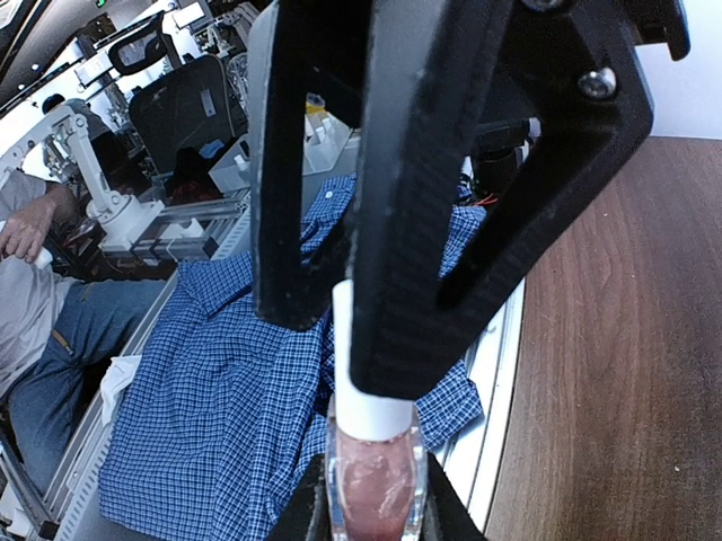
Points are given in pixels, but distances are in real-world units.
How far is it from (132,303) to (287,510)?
75.1cm

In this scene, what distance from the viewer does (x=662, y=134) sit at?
0.477m

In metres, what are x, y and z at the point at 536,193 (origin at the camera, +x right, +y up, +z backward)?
(0.030, 0.013, -0.062)

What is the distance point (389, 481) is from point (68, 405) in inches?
32.92

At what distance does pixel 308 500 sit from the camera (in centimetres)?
6.6

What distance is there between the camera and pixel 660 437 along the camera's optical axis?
0.232 metres

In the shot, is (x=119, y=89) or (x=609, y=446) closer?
(x=609, y=446)

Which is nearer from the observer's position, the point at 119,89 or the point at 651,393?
the point at 651,393

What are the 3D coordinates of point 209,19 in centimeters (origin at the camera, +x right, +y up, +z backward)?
(-166.9, 264.0, -324.5)

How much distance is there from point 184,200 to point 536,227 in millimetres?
1207

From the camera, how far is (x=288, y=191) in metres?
0.082

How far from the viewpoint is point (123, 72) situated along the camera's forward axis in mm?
1072

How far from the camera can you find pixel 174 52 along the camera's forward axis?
1.084 meters

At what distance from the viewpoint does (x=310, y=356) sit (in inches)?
13.57

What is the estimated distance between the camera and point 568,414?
0.283 meters

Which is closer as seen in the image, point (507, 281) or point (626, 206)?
point (507, 281)

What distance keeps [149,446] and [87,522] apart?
0.531ft

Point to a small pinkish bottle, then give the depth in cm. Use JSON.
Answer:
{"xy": [378, 485], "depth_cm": 6.6}
